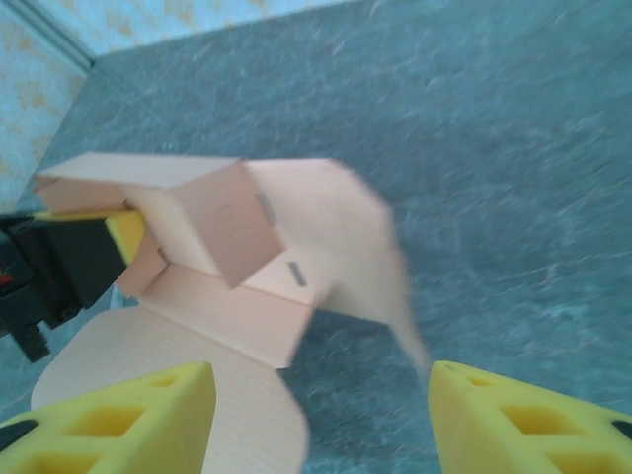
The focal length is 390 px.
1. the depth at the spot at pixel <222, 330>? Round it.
Depth: 24 centimeters.
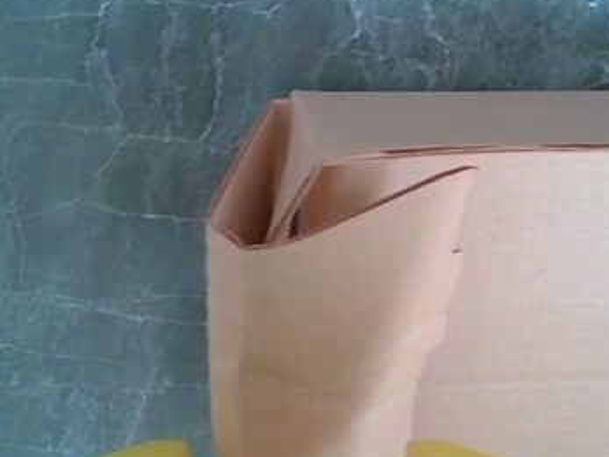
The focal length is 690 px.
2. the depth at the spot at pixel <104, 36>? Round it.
Depth: 10 centimeters.
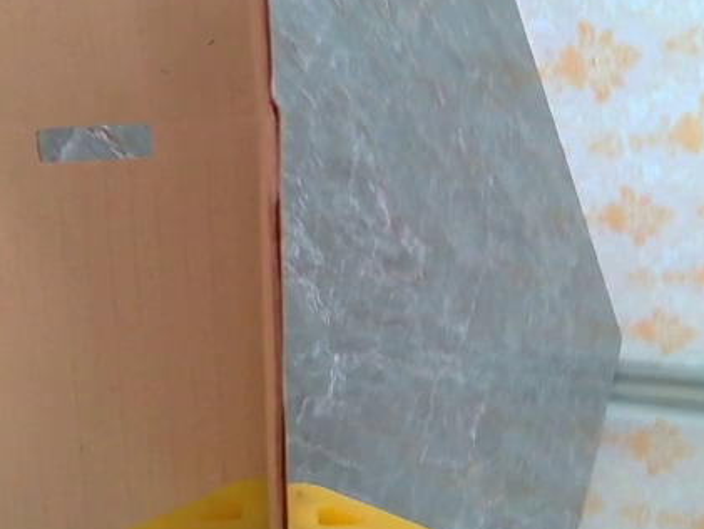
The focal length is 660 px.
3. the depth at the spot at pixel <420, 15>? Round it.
Depth: 34 centimeters.
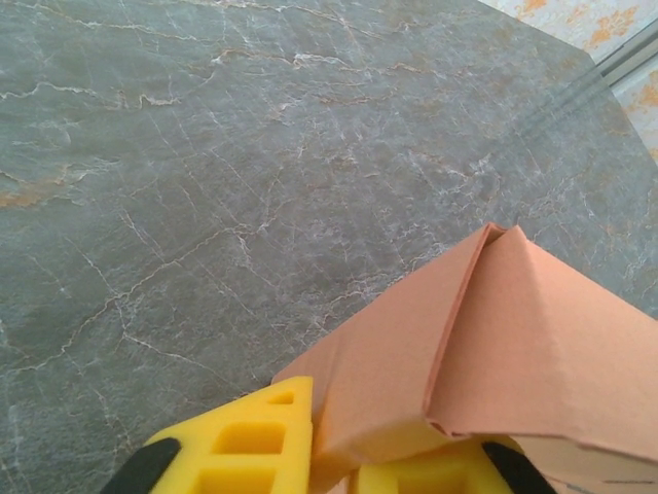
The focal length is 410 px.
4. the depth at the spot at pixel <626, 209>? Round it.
Depth: 37 centimeters.
